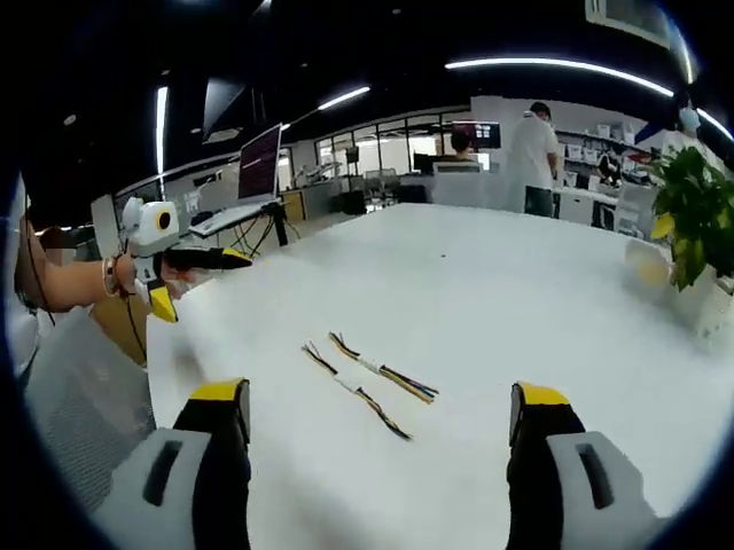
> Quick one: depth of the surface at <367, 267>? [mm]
It's about 505 millimetres away.
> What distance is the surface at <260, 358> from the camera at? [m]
0.283 metres.
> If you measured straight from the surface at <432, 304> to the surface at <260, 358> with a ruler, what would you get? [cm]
It comes to 25.5 centimetres.
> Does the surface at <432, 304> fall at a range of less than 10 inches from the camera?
no
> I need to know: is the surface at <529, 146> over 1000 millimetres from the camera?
yes
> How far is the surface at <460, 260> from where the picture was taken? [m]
Approximately 0.487 metres.
